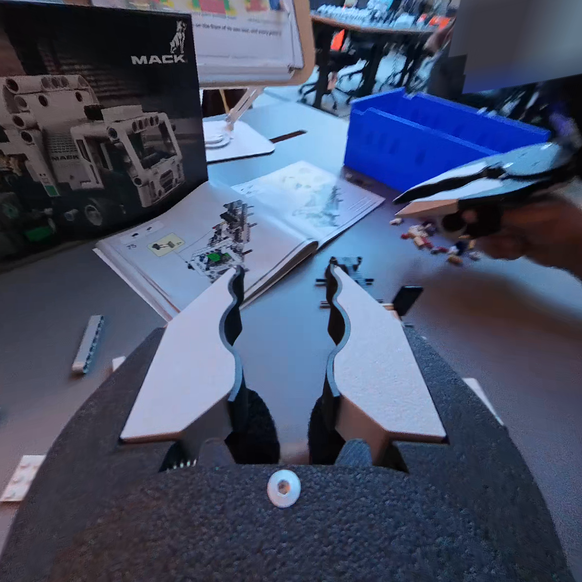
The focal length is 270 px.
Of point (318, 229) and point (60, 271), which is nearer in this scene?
point (60, 271)

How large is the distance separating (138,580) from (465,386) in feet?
0.260

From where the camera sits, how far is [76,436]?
0.060 m

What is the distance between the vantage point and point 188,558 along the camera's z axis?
0.041 metres

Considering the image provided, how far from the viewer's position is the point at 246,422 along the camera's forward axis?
0.204m

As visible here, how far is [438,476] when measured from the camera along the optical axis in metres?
0.054

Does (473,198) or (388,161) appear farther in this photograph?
(388,161)

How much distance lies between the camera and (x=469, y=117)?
531mm

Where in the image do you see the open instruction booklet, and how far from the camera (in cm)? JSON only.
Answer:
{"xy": [262, 226], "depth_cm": 33.4}

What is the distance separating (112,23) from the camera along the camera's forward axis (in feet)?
0.759

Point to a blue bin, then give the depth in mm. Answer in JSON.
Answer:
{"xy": [439, 141], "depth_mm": 409}

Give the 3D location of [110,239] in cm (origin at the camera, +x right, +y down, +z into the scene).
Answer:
(-21.0, -6.0, 31.9)

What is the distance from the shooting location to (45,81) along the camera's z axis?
0.726ft

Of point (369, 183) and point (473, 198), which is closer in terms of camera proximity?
point (473, 198)

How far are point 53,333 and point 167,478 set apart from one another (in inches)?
10.32

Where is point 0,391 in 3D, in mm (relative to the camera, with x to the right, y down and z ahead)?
(-216, 75, 200)

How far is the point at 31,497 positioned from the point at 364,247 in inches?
14.49

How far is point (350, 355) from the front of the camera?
0.083 meters

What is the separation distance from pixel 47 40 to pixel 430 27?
4.973 meters
